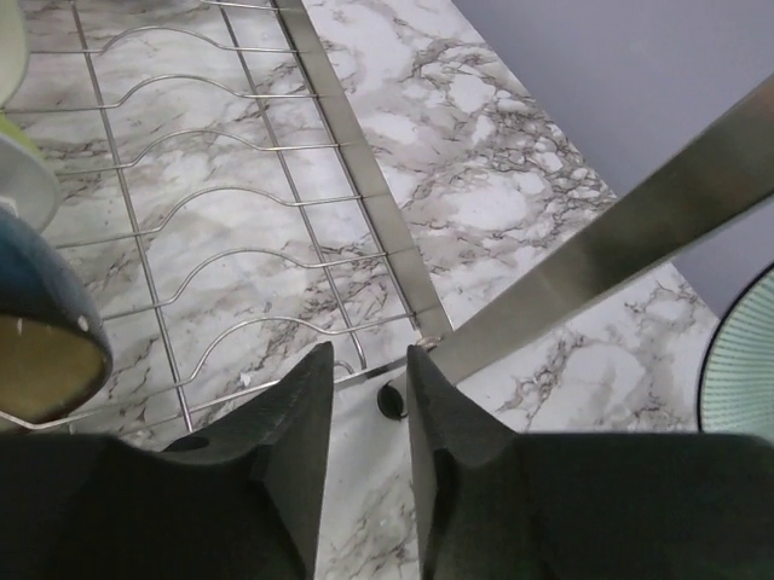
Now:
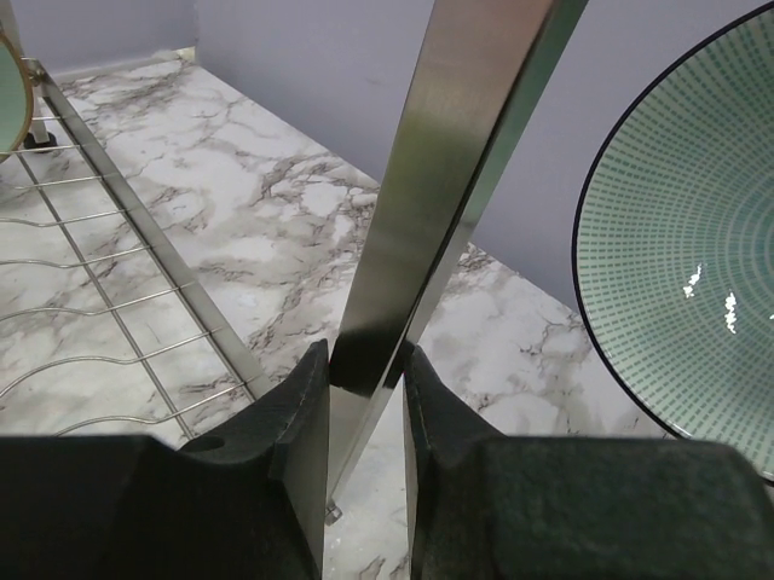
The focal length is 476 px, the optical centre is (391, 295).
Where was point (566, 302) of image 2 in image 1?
[684, 274]
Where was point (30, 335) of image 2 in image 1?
[189, 156]
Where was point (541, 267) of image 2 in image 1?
hidden
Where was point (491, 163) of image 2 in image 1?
moved
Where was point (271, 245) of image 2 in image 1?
[412, 129]
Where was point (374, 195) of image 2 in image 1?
[521, 103]
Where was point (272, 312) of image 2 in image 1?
[403, 196]
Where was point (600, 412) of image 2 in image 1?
[684, 386]
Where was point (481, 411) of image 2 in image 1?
[574, 350]
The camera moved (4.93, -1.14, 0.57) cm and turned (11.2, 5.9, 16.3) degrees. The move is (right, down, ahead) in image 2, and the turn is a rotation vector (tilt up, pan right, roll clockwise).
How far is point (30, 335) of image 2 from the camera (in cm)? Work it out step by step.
In image 1: (189, 156)
Lens distortion: small
Without the rotation = (189, 156) rotated by (-11.2, -5.9, -16.3) degrees = (116, 317)
Shift in x = 116 − 30 = 86 px
Pixels from centre = 116 − 391 = -275 px
Depth = (focal length × move right − pixels from centre × move ahead) / shift = (476 × 4.93 − (-275) × 0.57) / 86 = (2346.68 − (-156.75)) / 86 = 2503.43 / 86 = 29.1 cm
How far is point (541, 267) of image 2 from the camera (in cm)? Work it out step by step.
In image 1: hidden, so can't triangulate
Estimated depth ≈ 47.9 cm
